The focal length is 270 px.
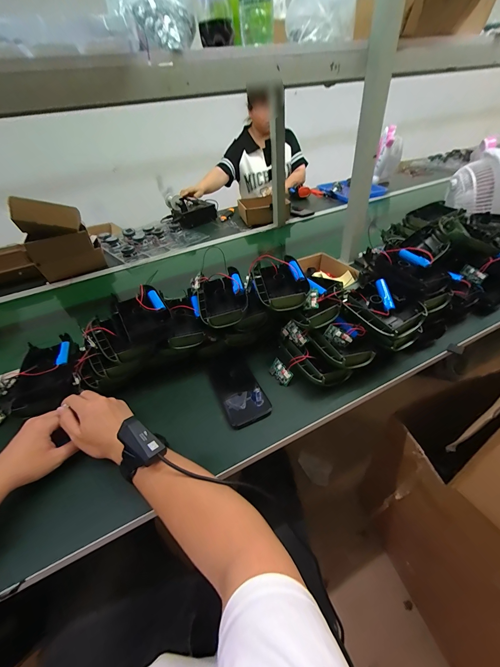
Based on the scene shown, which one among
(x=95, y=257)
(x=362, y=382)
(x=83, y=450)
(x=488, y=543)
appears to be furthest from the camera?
(x=95, y=257)

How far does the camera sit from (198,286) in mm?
582

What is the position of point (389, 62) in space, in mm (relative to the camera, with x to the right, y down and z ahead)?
(298, -580, 579)

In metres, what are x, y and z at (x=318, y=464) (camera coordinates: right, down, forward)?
(0.277, 0.531, 1.101)

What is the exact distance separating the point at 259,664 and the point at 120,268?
3.487 feet

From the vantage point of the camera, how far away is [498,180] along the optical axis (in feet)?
2.531

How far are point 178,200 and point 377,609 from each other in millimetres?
1575

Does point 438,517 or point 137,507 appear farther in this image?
point 438,517

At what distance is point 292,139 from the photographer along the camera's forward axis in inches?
62.91

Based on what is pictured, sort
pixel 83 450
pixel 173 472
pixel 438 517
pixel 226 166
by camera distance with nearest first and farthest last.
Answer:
pixel 173 472
pixel 83 450
pixel 438 517
pixel 226 166

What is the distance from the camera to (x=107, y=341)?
0.502m

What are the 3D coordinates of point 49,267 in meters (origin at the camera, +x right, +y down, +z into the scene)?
(-0.731, -0.243, 0.989)

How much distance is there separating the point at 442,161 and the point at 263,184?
45.92 inches

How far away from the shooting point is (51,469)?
40.9 centimetres

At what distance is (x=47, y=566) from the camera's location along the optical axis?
1.115ft

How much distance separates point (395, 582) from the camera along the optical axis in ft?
2.691

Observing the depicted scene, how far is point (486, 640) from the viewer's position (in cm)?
62.8

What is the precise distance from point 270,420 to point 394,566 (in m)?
0.813

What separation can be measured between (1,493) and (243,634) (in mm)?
373

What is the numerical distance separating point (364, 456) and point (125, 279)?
1122 millimetres

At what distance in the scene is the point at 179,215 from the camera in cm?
124.7

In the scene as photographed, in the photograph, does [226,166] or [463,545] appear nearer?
[463,545]

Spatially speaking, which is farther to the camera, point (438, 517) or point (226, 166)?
point (226, 166)
